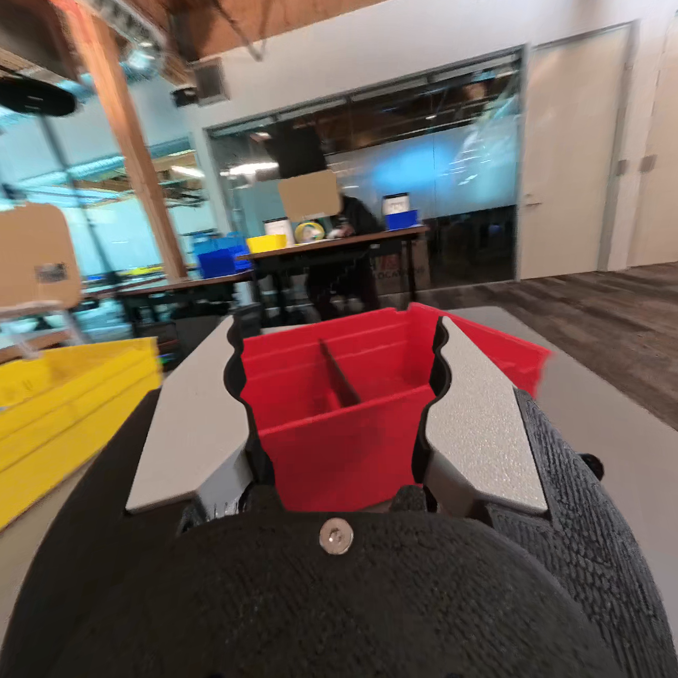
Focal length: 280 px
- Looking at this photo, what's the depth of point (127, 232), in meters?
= 4.33
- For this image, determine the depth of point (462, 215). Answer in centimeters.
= 360
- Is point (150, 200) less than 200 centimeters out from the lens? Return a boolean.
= False
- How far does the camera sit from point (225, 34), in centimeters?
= 316
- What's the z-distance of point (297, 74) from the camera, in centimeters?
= 325
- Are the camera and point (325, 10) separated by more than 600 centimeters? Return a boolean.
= False
